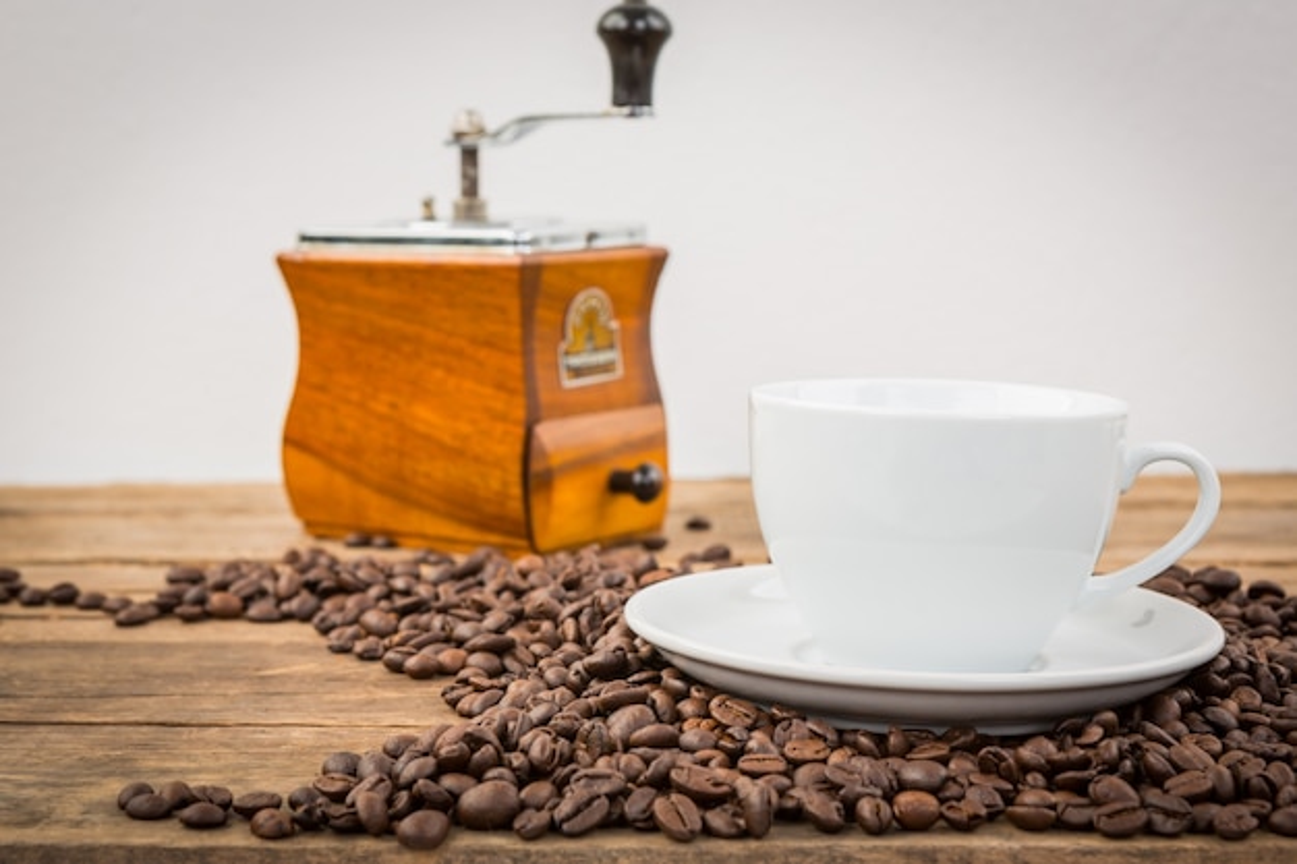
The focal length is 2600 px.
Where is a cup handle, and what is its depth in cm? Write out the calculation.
Position in the image: (1182, 537)
Edges: (1086, 606), (1198, 452)
Apparent size = √((1198 − 1086)² + (606 − 452)²) = 190 px
Actual size ≈ 4.9 cm
Distance from the camera = focal length × actual size ÷ apparent size = 2600 × 4.9 ÷ 190 = 67.1 cm
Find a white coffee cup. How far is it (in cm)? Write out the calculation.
Position in the image: (947, 512)
Edges: (757, 508), (1213, 516)
Apparent size = √((1213 − 757)² + (516 − 508)²) = 456 px
Actual size ≈ 11.3 cm
Distance from the camera = focal length × actual size ÷ apparent size = 2600 × 11.3 ÷ 456 = 64.4 cm
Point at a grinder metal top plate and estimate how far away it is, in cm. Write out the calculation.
Position in the image: (477, 237)
Edges: (299, 237), (643, 237)
Apparent size = 643 − 299 = 344 px
Actual size ≈ 11.9 cm
Distance from the camera = focal length × actual size ÷ apparent size = 2600 × 11.9 ÷ 344 = 89.9 cm
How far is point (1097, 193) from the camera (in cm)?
119.0
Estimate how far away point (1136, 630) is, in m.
0.697
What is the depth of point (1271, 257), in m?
1.196
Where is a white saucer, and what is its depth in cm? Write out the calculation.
Position in the image: (792, 674)
Edges: (626, 620), (1211, 657)
Apparent size = √((1211 − 626)² + (657 − 620)²) = 586 px
Actual size ≈ 14.6 cm
Distance from the camera = focal length × actual size ÷ apparent size = 2600 × 14.6 ÷ 586 = 64.8 cm
